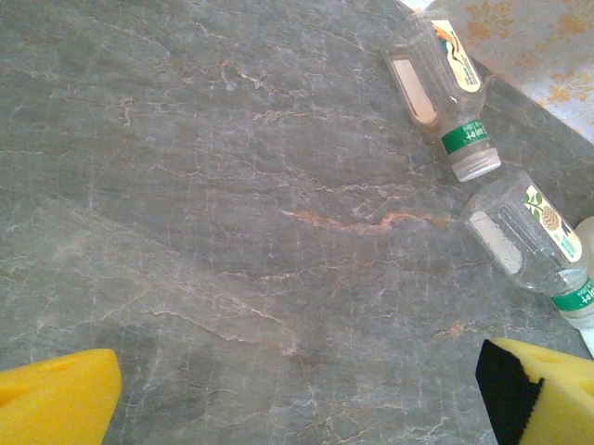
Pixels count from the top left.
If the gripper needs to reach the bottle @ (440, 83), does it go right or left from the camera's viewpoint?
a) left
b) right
b
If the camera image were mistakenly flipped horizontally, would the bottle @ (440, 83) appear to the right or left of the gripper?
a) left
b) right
a
